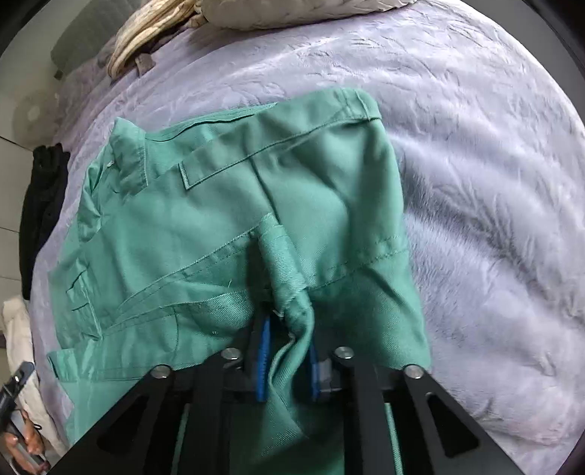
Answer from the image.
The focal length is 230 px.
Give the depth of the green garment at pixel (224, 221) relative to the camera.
About 129 mm.
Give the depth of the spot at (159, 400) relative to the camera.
About 48 mm.
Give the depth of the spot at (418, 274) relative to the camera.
About 114 mm.
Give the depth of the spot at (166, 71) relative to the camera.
About 262 mm.
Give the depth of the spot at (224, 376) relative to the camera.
About 62 mm.
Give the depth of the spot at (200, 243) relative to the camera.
About 129 mm.
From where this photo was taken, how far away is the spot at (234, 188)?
About 131 mm.
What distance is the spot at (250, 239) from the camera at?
About 119 mm.
